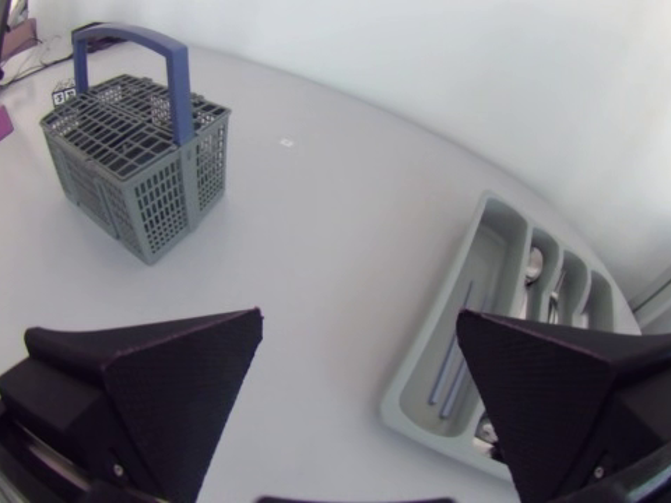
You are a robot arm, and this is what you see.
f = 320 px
The distance from the camera to the basket at [139, 147] comes out to 23.2 centimeters.
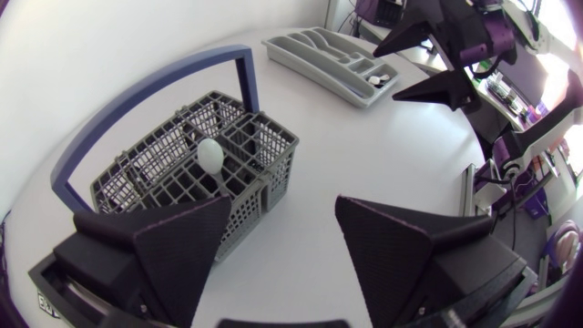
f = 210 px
The distance from the camera to the drawer tray at [310, 74] comes out to 50.0 centimeters.
